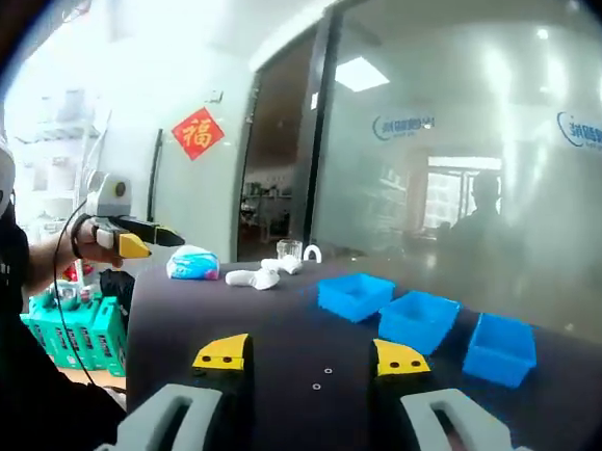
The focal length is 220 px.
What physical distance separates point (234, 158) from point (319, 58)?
1.040 metres

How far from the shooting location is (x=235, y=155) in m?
1.675

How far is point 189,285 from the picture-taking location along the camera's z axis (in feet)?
1.553

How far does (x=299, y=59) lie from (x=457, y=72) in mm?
1212

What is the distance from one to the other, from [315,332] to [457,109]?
2.305 ft

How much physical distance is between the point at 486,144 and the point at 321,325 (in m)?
0.619

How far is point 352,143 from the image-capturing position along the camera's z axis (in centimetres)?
80.8

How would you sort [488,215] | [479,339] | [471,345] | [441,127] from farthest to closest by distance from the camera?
[441,127]
[488,215]
[479,339]
[471,345]

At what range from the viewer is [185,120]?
1420mm

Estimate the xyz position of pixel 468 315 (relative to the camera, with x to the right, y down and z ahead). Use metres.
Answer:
(0.415, 0.221, 0.398)

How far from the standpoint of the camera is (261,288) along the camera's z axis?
519mm

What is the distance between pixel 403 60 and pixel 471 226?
0.644 meters

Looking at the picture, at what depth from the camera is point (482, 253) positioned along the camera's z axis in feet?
1.408

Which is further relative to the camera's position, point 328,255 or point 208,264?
point 328,255

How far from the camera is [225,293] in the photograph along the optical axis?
0.465 meters

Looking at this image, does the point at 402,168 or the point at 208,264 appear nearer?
the point at 208,264

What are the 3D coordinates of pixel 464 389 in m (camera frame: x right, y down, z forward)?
(0.215, 0.218, 0.169)

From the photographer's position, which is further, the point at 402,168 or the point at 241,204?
the point at 241,204

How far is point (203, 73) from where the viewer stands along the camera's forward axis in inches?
54.82

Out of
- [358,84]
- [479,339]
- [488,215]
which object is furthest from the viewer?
[358,84]

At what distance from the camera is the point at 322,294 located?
1.460ft

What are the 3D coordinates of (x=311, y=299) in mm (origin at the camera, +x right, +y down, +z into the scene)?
(23, 172, 491)

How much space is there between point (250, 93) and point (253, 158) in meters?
0.611
